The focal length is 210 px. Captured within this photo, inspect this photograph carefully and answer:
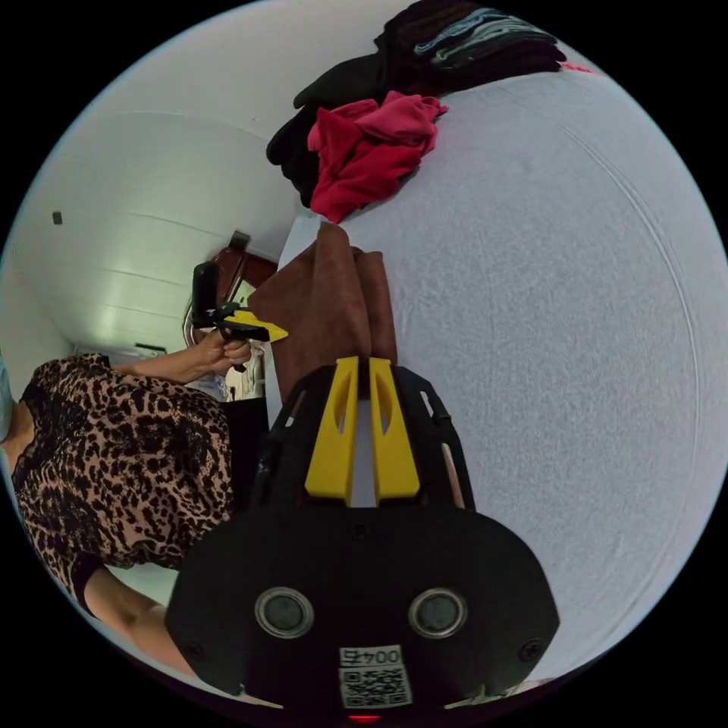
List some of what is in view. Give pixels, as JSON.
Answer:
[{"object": "crumpled red garment", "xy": [364, 152]}, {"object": "sheet", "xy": [546, 302]}, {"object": "vest", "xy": [326, 302]}]

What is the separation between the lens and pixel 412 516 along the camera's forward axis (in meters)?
0.048

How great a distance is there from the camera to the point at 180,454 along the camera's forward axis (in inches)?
10.89

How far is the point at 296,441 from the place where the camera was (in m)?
0.074

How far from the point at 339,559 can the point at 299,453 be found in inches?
1.53

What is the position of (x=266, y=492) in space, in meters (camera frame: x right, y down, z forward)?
(-0.031, 0.039, 0.059)

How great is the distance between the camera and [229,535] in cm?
4.1

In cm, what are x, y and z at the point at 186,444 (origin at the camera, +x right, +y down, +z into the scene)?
(-31.6, 12.8, 29.4)

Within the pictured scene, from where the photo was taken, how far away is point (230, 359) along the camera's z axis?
0.330 metres

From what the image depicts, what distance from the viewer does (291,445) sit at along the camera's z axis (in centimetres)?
7.3

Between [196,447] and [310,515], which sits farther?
[196,447]

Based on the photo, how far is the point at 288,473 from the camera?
0.064 meters

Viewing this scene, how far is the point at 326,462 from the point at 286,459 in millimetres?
14

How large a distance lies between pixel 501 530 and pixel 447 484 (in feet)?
0.075

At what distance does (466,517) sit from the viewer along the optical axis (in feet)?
0.154

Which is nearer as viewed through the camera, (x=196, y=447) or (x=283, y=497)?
(x=283, y=497)

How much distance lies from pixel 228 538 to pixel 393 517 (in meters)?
0.045
